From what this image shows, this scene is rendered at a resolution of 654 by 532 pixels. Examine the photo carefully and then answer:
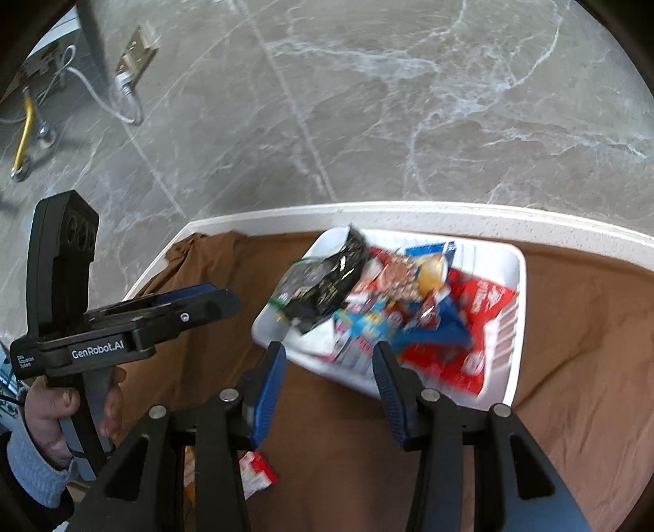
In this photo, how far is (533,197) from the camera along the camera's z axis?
20.1cm

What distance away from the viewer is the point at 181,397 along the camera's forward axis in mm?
281

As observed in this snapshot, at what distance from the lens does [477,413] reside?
2.69 inches

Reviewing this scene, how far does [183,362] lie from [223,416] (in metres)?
0.330

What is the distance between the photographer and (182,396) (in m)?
0.282

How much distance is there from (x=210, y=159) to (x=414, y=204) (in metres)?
0.357

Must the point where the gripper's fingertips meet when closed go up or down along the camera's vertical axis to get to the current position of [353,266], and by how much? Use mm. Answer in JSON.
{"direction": "up", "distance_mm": 53}

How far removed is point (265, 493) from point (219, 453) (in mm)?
204

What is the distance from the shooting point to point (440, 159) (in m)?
0.234

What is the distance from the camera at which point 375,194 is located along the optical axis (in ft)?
1.027

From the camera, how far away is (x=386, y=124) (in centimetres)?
22.9

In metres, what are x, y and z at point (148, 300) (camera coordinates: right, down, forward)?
(-0.152, 0.015, 0.172)

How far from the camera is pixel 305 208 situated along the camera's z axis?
384mm

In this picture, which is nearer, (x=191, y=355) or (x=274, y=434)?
(x=274, y=434)

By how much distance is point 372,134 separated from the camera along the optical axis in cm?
24.7

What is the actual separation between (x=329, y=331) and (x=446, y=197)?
0.210 metres

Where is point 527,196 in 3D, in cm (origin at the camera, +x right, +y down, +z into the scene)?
(22.7, -9.7, 20.5)

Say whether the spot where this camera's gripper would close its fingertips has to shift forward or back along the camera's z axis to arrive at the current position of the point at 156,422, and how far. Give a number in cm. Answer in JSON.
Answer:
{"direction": "back", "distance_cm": 7.4}

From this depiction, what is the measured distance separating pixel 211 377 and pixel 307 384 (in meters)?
0.142

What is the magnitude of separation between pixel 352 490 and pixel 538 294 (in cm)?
26.8

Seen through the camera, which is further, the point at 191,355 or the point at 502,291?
the point at 191,355

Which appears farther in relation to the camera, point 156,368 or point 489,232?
point 156,368

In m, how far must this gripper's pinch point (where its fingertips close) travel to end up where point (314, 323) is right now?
0.120

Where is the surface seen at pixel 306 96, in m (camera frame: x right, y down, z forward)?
(-0.025, -0.218, 0.235)

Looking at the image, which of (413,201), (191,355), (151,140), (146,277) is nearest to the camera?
(413,201)

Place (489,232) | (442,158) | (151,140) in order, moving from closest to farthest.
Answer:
1. (442,158)
2. (489,232)
3. (151,140)

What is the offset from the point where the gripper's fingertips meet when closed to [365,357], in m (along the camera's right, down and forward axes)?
(0.036, 0.039, 0.110)
